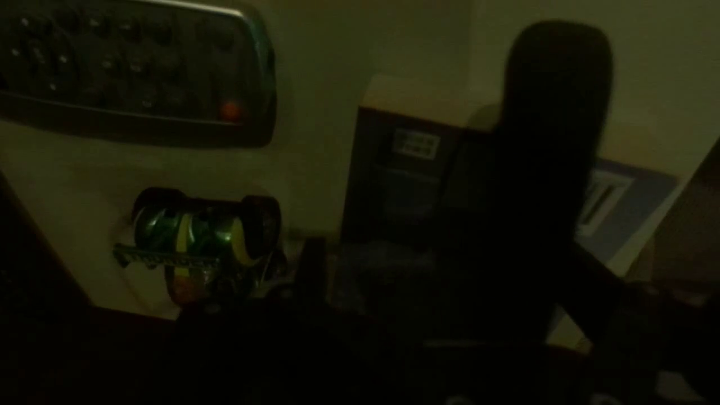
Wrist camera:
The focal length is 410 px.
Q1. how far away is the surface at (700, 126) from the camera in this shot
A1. 0.142 meters from the camera.

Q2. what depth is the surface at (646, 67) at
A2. I'd estimate 0.135 meters.

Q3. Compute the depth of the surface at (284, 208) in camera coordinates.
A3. I'd estimate 0.212 meters.

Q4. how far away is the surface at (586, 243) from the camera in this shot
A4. The camera is 0.156 meters from the surface at (586, 243).

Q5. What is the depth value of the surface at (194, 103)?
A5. Its depth is about 0.161 meters.

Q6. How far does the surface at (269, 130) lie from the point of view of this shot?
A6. That's 0.179 meters.

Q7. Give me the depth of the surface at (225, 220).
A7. Roughly 0.187 meters.

